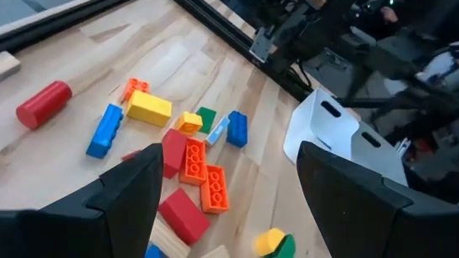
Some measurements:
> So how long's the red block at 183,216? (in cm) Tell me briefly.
The longest side of the red block at 183,216 is approximately 5.9 cm.
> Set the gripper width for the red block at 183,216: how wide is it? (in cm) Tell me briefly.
The red block at 183,216 is approximately 3.8 cm in width.
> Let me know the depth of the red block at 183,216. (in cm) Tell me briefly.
The range from the camera to the red block at 183,216 is 32.5 cm.
